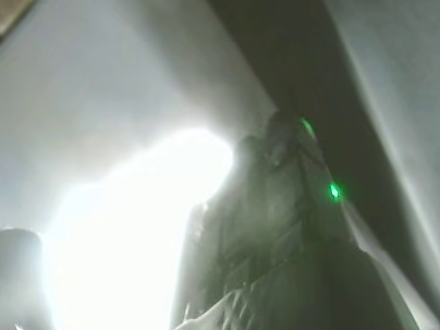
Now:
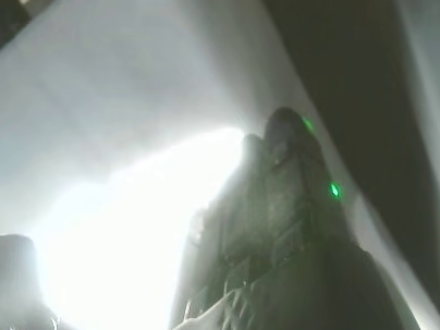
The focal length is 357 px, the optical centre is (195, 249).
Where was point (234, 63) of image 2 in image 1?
[193, 71]
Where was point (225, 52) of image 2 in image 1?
[184, 61]
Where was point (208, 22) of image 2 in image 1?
[164, 34]
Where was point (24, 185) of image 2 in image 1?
[6, 202]
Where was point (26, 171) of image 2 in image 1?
[7, 188]
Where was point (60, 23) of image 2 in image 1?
[27, 46]
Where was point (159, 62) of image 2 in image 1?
[122, 75]
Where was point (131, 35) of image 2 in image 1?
[94, 52]
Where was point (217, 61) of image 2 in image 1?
[176, 70]
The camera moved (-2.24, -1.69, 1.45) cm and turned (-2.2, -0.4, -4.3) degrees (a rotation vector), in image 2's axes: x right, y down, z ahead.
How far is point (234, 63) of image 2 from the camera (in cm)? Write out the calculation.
In image 1: (193, 71)
Lens distortion: small
Without the rotation = (193, 71) rotated by (2.2, 0.4, 4.3) degrees = (210, 54)
Parallax in x = 210 − 234 = -24 px
Pixels from centre = 210 − 195 = 15 px
Depth = (focal length × move right − pixels from centre × move ahead) ÷ parallax = (357 × (-2.24) − 15 × 1.45) ÷ (-24) = (-799.68 − 21.75) ÷ (-24) = -821.43 ÷ (-24) = 34.2 cm
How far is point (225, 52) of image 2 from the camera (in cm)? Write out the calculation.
In image 1: (184, 61)
Lens distortion: small
Without the rotation = (184, 61) rotated by (2.2, 0.4, 4.3) degrees = (201, 43)
Parallax in x = 201 − 225 = -24 px
Pixels from centre = 201 − 195 = 6 px
Depth = (focal length × move right − pixels from centre × move ahead) ÷ parallax = (357 × (-2.24) − 6 × 1.45) ÷ (-24) = (-799.68 − 8.7) ÷ (-24) = -808.38 ÷ (-24) = 33.7 cm
